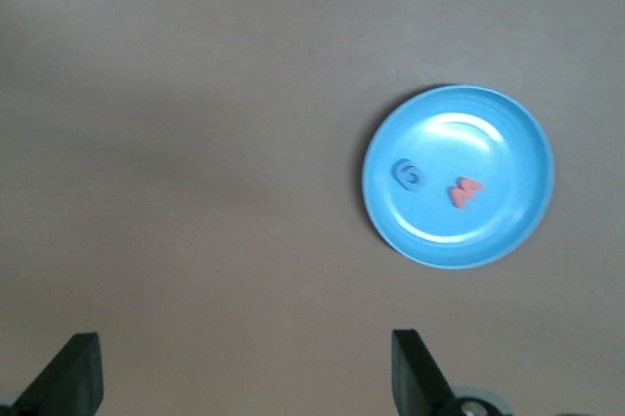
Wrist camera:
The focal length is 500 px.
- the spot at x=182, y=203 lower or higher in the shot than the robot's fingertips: higher
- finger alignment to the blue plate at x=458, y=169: right: 20.6 centimeters, up: 0.5 centimeters
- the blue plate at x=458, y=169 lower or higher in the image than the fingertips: higher
